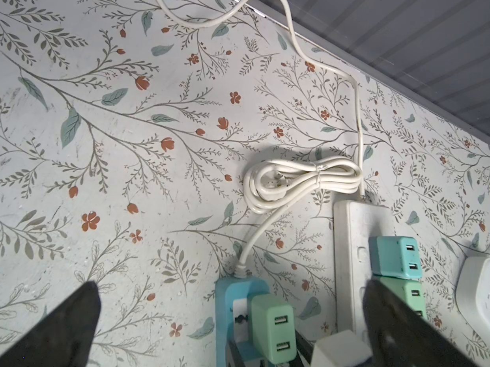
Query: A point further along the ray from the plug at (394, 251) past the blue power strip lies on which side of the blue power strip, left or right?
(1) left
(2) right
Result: 1
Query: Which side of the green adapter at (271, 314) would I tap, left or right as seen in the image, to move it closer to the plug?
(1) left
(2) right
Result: 1
